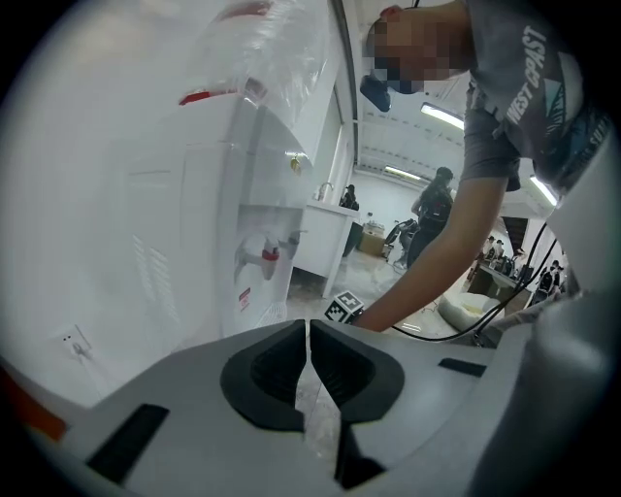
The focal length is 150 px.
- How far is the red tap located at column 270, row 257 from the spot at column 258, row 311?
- Roughly 0.7 feet.
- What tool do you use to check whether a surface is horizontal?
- A spirit level
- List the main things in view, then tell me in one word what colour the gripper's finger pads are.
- Black
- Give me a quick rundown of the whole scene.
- A gripper with dark jaws is in the foreground, next to a white water dispenser against a white wall. A person in a grey printed T-shirt leans in from the right with an arm reaching down. Behind them is a bright room with several other people and cluttered work surfaces.
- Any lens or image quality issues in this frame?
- It has strong fisheye distortion with dark corners, and the person's face is pixelated.
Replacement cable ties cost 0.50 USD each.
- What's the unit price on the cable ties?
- 0.50 USD each
